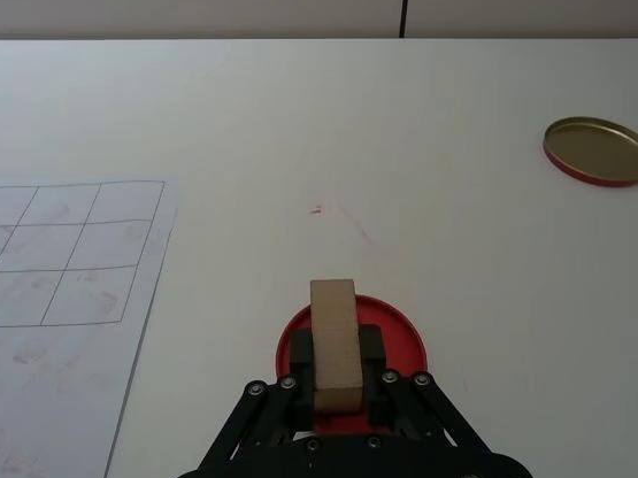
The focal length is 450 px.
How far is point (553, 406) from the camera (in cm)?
18.7
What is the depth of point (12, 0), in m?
0.38
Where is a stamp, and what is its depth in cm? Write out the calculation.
Pixel: (335, 316)
Opposite edges: (333, 280), (339, 413)
Apparent size = √((339 − 333)² + (413 − 280)²) = 133 px
Actual size ≈ 4.9 cm
Depth = focal length × actual size / apparent size = 450 × 4.9 / 133 = 16.6 cm
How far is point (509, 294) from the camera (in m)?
0.22
